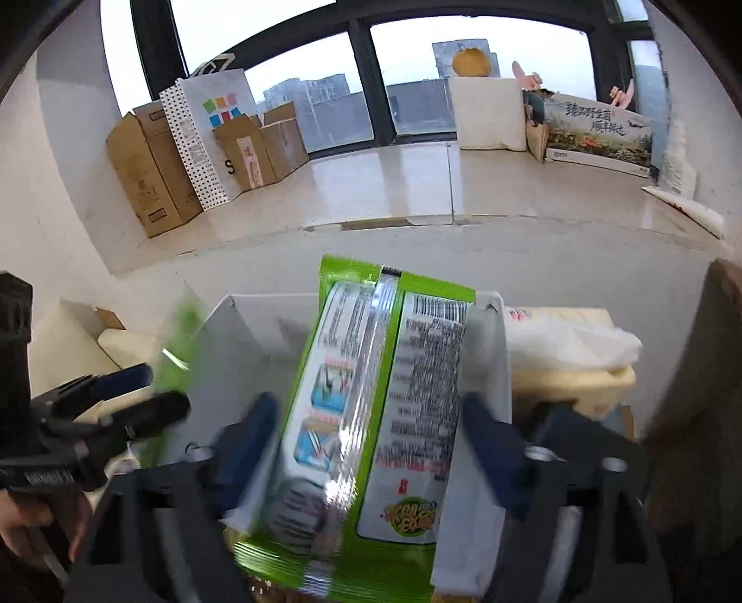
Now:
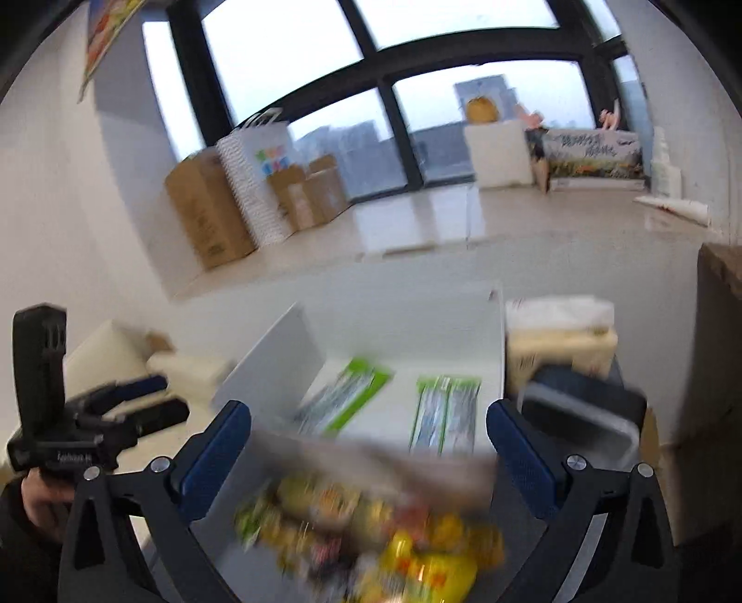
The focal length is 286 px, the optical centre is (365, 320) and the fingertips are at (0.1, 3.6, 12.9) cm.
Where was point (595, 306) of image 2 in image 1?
[617, 339]
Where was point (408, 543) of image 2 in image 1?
out of view
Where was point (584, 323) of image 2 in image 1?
[603, 361]
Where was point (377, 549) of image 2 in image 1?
out of view
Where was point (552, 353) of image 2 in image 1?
[558, 389]
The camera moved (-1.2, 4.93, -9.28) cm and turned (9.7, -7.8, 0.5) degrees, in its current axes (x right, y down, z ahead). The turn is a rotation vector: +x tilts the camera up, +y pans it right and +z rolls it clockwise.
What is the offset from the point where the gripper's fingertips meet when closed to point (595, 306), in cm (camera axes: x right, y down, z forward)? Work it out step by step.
In image 1: (617, 339)
Lens distortion: too large to triangulate
Depth by eye ≈ 21.9 cm
Right of the camera ≈ 23.2 cm
Down from the camera ≈ -1.5 cm
Offset = (right, down, depth) − fingertips = (23.2, -1.5, 21.9) − (0.1, 3.6, 12.9) = (23.1, -5.1, 9.0) cm
Would closing now pinch that exact spot? no
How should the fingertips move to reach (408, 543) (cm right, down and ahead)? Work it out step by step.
In image 1: out of view, so can't triangulate
Depth by eye ≈ 18.4 cm
Right of the camera ≈ 3.6 cm
Down from the camera ≈ 18.7 cm
Offset = (right, down, depth) − fingertips = (3.6, 18.7, 18.4) − (0.1, 3.6, 12.9) = (3.5, 15.1, 5.5) cm
Would closing now pinch that exact spot? no
